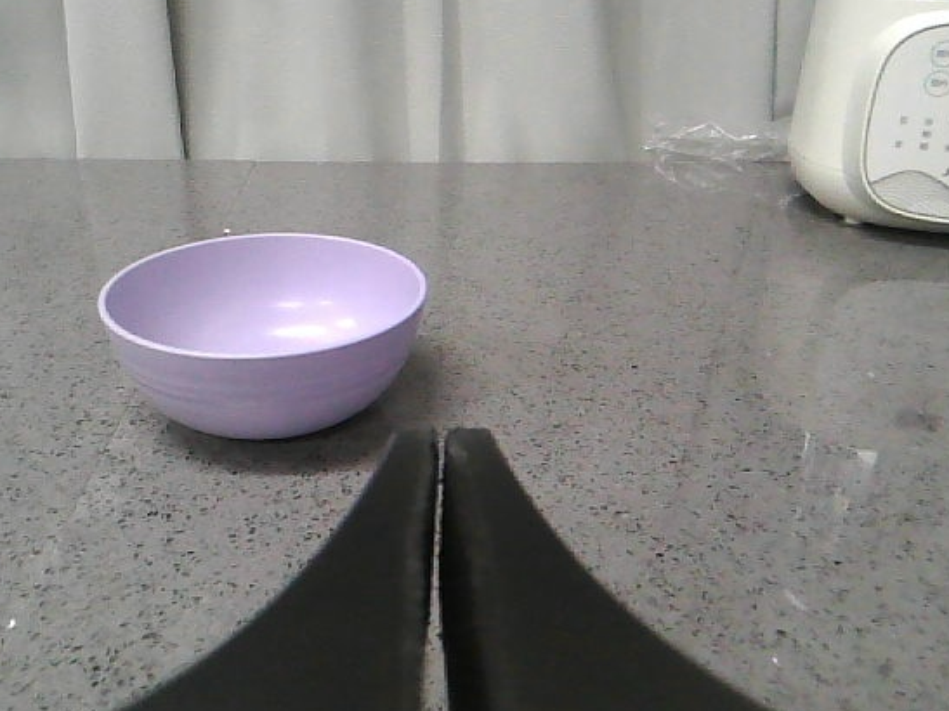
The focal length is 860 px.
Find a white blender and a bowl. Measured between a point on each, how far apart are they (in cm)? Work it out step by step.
White blender: at (892, 144), depth ~ 58.7 cm
Bowl: at (261, 335), depth ~ 41.1 cm
Offset across the image ~ 40.7 cm
Depth offset = 58.7 - 41.1 = 17.6 cm
Distance = sqrt(offset across the image**2 + depth offset**2) = sqrt(40.7**2 + 17.6**2) = 44.3 cm
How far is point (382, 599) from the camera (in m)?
0.076
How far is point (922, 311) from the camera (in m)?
0.503
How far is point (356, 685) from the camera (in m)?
0.062
